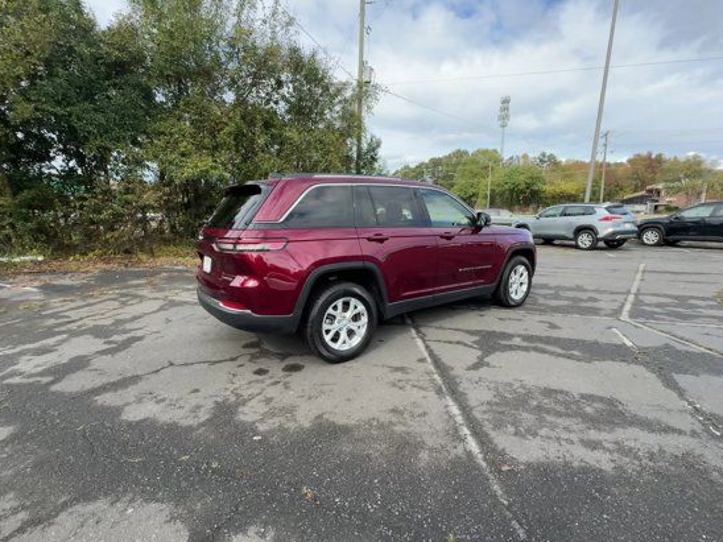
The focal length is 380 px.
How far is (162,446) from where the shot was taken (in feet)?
8.26

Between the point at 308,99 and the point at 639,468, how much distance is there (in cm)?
1240

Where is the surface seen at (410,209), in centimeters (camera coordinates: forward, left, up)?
(439, -57, 71)

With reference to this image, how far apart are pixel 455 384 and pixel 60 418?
3.12m

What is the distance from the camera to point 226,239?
3435 millimetres

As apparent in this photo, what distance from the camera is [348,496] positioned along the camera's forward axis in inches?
83.0

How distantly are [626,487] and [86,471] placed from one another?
124 inches

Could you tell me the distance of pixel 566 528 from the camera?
1898 millimetres

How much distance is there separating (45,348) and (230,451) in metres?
3.09

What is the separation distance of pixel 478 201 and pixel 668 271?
52.1 meters

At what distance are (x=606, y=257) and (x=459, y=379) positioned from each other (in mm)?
10477

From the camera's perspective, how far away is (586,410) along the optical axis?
2.93 meters

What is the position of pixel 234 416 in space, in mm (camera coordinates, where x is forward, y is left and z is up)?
(2881, 960, -1097)

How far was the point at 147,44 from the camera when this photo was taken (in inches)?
380

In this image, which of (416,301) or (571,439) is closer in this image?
(571,439)

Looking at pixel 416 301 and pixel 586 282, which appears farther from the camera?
pixel 586 282

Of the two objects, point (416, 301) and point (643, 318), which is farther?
point (643, 318)

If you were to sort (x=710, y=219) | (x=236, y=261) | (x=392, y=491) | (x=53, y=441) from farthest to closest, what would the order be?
(x=710, y=219) → (x=236, y=261) → (x=53, y=441) → (x=392, y=491)

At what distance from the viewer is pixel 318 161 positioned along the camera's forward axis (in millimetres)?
11887

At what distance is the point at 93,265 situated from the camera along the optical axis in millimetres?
8720

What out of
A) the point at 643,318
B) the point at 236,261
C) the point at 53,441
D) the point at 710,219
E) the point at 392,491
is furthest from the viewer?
the point at 710,219

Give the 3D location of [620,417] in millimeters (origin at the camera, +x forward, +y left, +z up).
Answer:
(2846, -1943, -1098)

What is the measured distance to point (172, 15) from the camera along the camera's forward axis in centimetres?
960
